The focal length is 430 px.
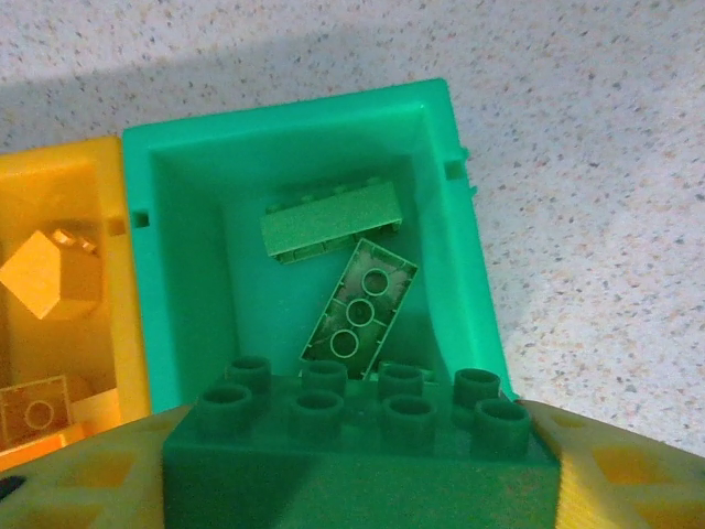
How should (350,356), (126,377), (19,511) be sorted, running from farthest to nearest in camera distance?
(350,356), (126,377), (19,511)

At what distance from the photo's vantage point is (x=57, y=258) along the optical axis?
0.197 m

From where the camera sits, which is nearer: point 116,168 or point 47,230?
point 116,168

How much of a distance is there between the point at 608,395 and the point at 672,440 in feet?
0.123

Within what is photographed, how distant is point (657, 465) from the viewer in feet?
0.223

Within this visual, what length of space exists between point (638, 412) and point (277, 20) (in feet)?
0.936

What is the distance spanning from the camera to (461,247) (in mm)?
149

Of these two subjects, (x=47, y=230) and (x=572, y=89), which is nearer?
(x=47, y=230)

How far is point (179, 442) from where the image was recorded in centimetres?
6.5

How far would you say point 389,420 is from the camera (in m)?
0.068

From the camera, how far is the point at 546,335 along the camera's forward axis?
0.220 m

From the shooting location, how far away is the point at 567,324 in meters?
0.221

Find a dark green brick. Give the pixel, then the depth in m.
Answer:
(362, 431), 0.069 m

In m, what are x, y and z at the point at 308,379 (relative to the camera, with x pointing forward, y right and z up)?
(0.078, -0.008, -0.020)

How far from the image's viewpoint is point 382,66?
9.37 inches

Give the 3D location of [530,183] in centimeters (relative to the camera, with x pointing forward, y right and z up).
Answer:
(22.9, 9.4, 4.5)

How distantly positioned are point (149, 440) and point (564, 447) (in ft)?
0.228

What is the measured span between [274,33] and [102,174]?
0.140 metres
